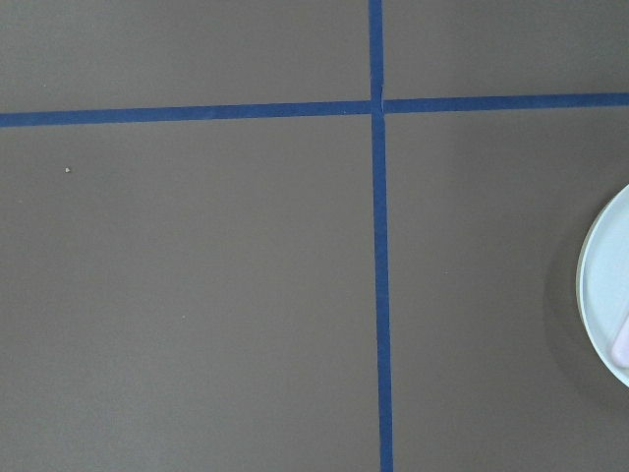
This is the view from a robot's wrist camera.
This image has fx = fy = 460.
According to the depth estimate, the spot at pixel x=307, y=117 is 0.339m from the camera.
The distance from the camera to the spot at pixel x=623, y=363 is 0.340m.
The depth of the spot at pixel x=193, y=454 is 0.359m.
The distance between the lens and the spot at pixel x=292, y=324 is 0.351m.
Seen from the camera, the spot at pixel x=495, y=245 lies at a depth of 0.345m.
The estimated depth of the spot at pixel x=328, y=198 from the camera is 0.343m.
